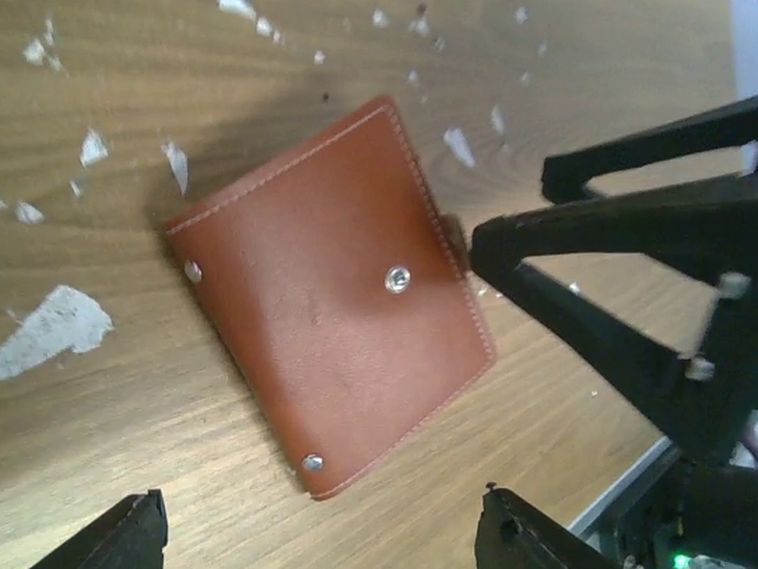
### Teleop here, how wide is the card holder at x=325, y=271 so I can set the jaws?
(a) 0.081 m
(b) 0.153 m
(a) 0.081 m

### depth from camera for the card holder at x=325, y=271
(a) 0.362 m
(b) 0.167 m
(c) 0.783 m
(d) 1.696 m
(b) 0.167 m

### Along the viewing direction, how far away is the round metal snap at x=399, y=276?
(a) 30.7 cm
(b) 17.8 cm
(b) 17.8 cm

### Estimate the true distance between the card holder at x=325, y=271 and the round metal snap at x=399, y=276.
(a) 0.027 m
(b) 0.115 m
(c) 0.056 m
(a) 0.027 m

